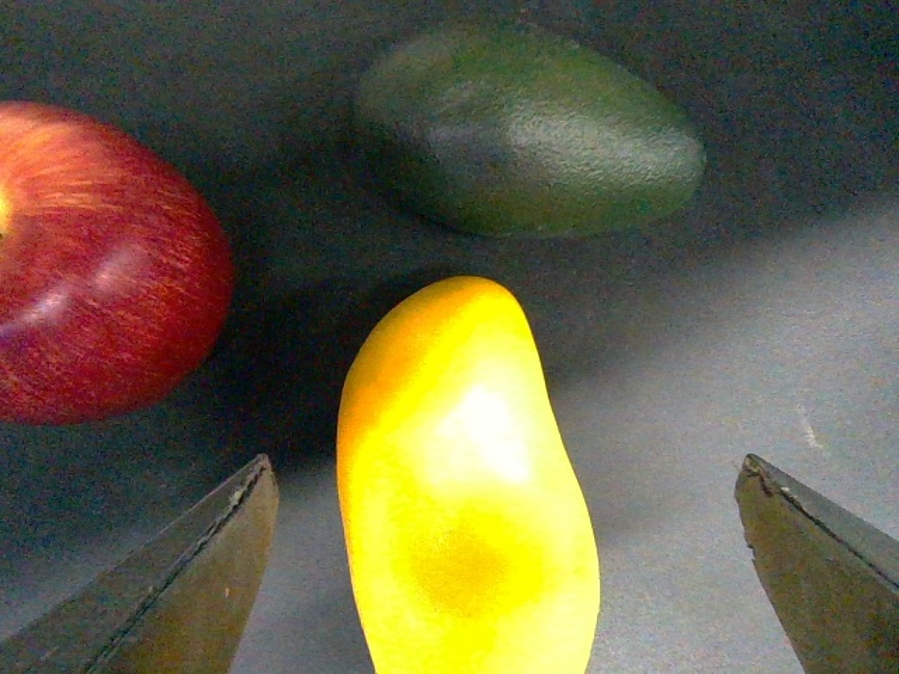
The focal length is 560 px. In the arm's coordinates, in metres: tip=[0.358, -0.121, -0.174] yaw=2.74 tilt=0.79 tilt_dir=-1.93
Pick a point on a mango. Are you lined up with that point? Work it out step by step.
Mango: pixel (464, 492)
Spot straight below the gripper: (489, 473)
Offset right in the picture ≈ -0.006 m
Offset up in the picture ≈ -0.005 m
Picture right, in the arm's axes = (cos(yaw), sin(yaw)) = (cos(2.74), sin(2.74)) = (-0.920, 0.391)
Picture up, in the arm's axes = (-sin(yaw), cos(yaw)) = (-0.391, -0.920)
Move = offset right × picture right + offset up × picture up = -0.006 × (-0.920, 0.391) + (-0.005) × (-0.391, -0.920) = (0.007, 0.002) m
New position = tip + move = (0.358, -0.121) + (0.007, 0.002) = (0.365, -0.119) m
Distance to move = √(0.007² + 0.002²) = 0.007 m
Lined up (within 0.02 m)? 0.007 < 0.02, so yes
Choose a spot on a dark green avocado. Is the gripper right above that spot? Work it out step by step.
Dark green avocado: pixel (534, 127)
Spot straight below the gripper: (489, 473)
Offset right in the picture ≈ 0.011 m
Offset up in the picture ≈ 0.082 m
Picture right, in the arm's axes = (cos(yaw), sin(yaw)) = (cos(2.74), sin(2.74)) = (-0.920, 0.391)
Picture up, in the arm's axes = (-sin(yaw), cos(yaw)) = (-0.391, -0.920)
Move = offset right × picture right + offset up × picture up = 0.011 × (-0.920, 0.391) + 0.082 × (-0.391, -0.920) = (-0.042, -0.071) m
New position = tip + move = (0.358, -0.121) + (-0.042, -0.071) = (0.316, -0.192) m
Distance to move = √((-0.042)² + (-0.071)²) = 0.082 m
Lined up (within 0.02 m)? 0.082 ≥ 0.02, so no
